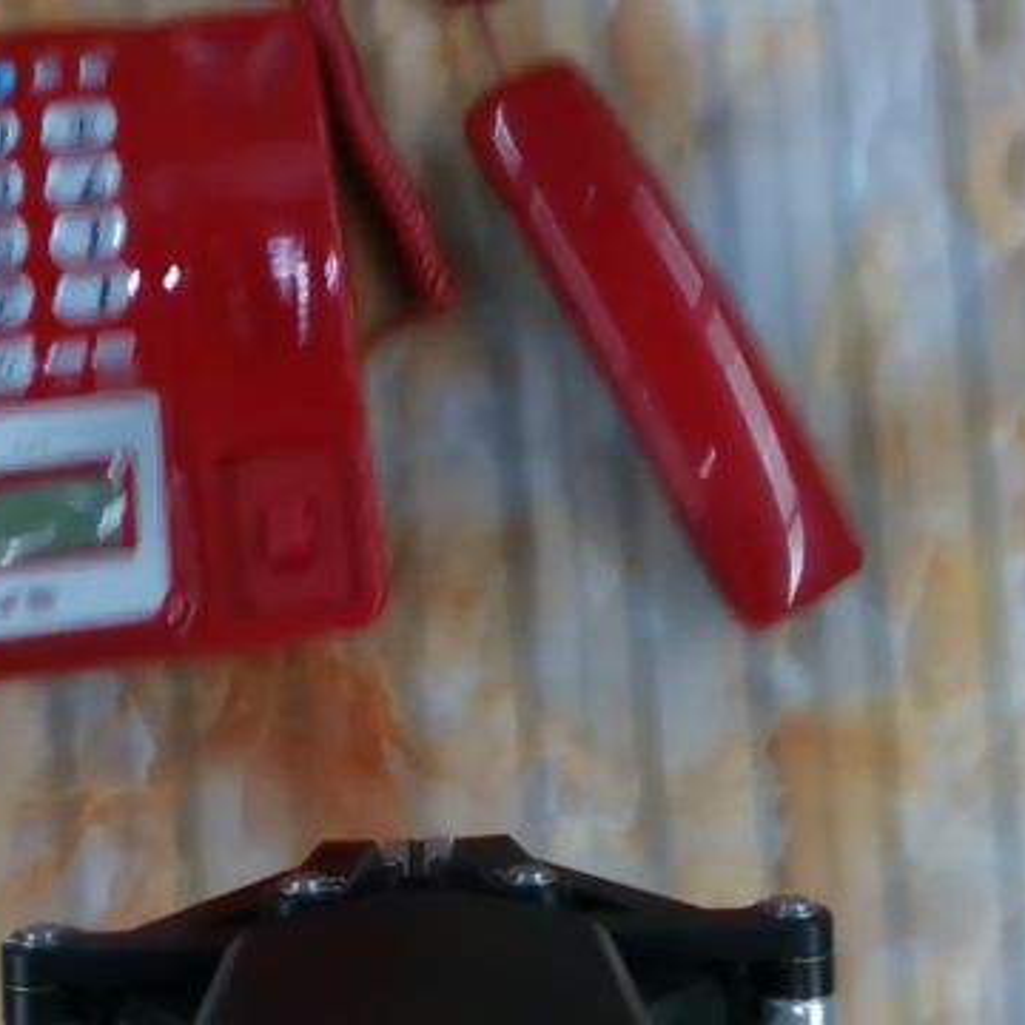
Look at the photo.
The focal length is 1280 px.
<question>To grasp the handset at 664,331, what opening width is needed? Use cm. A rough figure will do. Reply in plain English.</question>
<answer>The span of the handset at 664,331 from edge to edge is 5 cm.</answer>
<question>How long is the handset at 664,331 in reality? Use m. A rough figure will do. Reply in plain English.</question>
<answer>The longest measurement of the handset at 664,331 is around 0.19 m.</answer>
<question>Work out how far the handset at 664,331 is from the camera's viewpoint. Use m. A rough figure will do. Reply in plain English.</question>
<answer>The camera sees the handset at 664,331 at a depth of 0.41 m.</answer>
